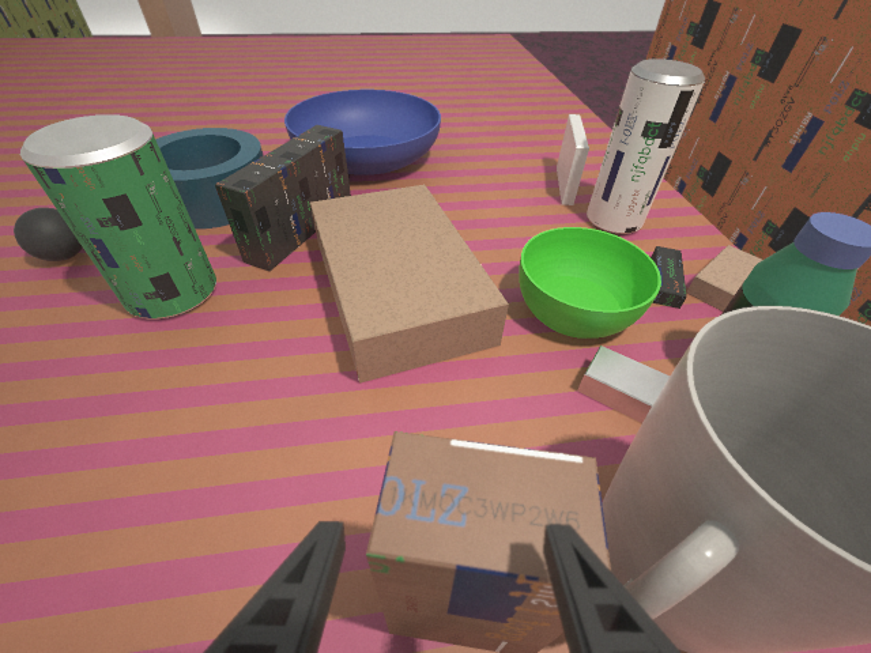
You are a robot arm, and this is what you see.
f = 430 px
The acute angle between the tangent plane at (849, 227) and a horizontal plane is 0 deg.
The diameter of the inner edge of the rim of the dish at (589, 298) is 9 centimetres.
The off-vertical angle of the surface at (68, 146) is 90 deg.
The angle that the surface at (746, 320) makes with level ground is 89 deg.
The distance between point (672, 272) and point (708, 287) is 3 centimetres.
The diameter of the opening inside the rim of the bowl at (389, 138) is 16 centimetres.
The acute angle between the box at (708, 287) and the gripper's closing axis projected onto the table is 44 deg.
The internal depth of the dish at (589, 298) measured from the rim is 4 centimetres.
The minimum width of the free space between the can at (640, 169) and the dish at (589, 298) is 6 centimetres.
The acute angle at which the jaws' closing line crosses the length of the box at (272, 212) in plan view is 67 deg.
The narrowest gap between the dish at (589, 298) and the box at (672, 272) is 2 centimetres.
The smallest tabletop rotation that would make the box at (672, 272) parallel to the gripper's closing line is 73 deg.
